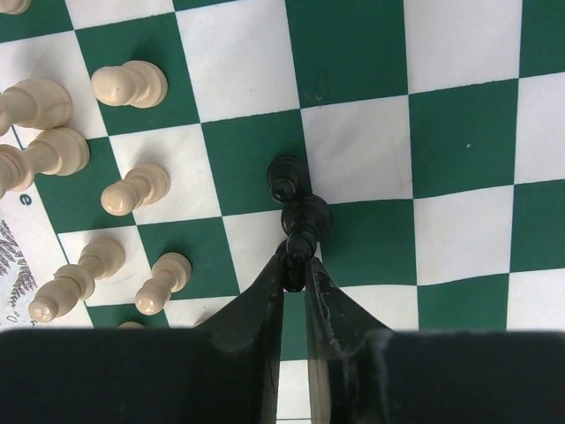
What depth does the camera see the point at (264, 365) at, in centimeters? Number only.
7.9
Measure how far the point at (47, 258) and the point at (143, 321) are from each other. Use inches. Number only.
2.0
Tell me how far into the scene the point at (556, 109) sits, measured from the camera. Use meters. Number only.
0.124
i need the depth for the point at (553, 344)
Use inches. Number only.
1.2
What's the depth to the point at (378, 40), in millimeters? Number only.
124
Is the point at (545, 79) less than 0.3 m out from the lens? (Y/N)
Y.
